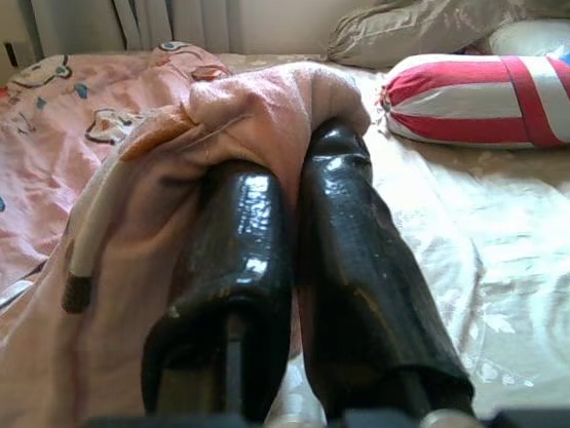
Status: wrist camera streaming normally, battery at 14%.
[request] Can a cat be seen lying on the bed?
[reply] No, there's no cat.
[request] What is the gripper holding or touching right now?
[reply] A pink cloth
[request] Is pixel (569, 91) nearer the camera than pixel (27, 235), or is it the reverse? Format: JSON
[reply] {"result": "pixel (27, 235)"}
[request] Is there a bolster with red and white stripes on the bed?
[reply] Yes, there is.
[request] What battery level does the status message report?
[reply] 14%
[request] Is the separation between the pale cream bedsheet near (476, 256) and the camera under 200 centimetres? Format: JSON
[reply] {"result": true}
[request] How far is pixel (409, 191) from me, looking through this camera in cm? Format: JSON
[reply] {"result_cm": 84.0}
